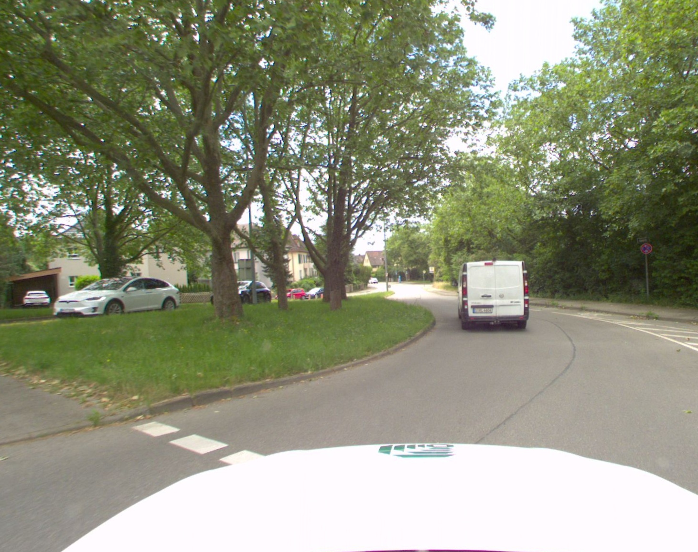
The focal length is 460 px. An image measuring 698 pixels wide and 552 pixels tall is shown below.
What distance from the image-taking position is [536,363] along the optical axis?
7.52m

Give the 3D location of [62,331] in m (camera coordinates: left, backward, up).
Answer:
(6.10, -11.00, -1.18)

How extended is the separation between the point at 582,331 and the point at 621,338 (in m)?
1.41

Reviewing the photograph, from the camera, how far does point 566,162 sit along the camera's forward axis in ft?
64.5

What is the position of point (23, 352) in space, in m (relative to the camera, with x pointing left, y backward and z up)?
(5.09, -8.16, -1.19)

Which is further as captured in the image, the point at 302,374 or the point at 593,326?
the point at 593,326

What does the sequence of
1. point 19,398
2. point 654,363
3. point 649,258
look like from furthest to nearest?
point 649,258, point 654,363, point 19,398

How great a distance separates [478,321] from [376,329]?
9.89 feet

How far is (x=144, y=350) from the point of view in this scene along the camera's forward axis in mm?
8174

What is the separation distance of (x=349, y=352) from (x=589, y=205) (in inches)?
663

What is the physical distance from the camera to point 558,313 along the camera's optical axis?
16.9m

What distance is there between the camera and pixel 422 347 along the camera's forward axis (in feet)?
32.8

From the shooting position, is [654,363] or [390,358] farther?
[390,358]

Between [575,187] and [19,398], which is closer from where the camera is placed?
[19,398]

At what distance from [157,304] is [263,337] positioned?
12.2 meters

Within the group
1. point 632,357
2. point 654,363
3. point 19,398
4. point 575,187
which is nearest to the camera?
point 19,398

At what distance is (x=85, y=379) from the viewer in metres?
6.62

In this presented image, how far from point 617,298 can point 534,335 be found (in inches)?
425

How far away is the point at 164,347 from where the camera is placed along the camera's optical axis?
26.9 ft

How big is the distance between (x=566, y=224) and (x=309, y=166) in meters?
16.5

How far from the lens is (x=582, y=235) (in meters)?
22.8

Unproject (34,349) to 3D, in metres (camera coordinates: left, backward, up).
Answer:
(5.02, -8.32, -1.17)

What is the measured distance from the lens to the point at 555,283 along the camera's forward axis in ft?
82.7
